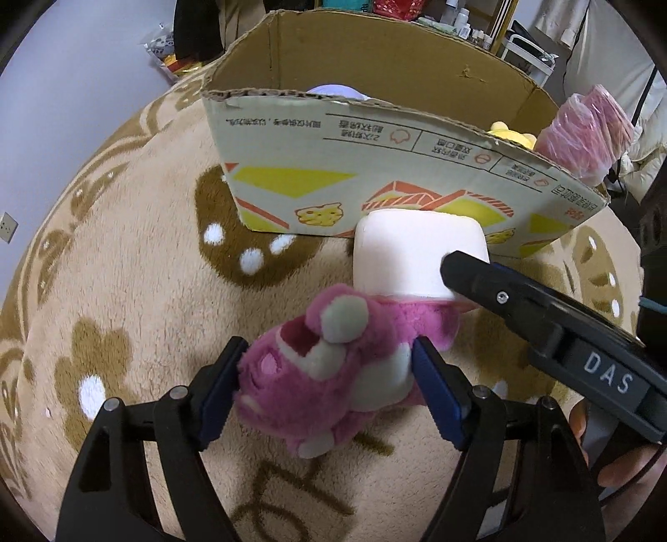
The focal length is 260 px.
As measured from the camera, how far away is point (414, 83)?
17.3cm

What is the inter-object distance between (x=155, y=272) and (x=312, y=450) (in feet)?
0.456

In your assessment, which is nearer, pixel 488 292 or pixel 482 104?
pixel 488 292

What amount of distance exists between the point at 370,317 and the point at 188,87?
0.386m

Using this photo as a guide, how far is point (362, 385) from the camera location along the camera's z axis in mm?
97

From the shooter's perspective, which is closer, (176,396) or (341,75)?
(176,396)

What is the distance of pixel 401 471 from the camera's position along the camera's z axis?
109 millimetres

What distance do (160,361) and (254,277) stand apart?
78 millimetres

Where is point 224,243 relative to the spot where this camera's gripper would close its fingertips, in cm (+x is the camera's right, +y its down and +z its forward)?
(-6.6, -5.3, 2.1)

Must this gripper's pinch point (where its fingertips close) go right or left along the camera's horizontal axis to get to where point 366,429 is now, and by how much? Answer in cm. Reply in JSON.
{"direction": "right", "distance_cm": 2.0}

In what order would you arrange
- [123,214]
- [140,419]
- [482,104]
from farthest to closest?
1. [482,104]
2. [123,214]
3. [140,419]

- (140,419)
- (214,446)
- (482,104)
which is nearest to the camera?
(140,419)

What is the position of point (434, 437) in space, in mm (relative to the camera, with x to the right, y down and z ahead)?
(61, 97, 117)

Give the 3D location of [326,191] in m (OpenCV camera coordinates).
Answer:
(-0.002, -0.039, 0.122)

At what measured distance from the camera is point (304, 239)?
160 millimetres

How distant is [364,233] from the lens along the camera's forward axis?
0.448 feet

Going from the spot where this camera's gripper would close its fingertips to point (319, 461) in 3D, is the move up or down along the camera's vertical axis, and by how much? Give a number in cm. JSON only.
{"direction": "down", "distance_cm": 6.6}

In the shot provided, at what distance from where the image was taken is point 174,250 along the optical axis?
146 mm

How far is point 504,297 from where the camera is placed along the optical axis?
92mm

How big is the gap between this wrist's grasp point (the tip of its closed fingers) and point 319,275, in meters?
0.038

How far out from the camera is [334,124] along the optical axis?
81 millimetres

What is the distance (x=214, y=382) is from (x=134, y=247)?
0.131m

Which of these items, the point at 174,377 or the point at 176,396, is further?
the point at 174,377

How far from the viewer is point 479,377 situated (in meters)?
0.134

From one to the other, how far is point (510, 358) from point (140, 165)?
0.346 metres

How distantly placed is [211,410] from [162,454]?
0.026 m

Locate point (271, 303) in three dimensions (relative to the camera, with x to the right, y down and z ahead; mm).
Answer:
(-32, 18, 141)
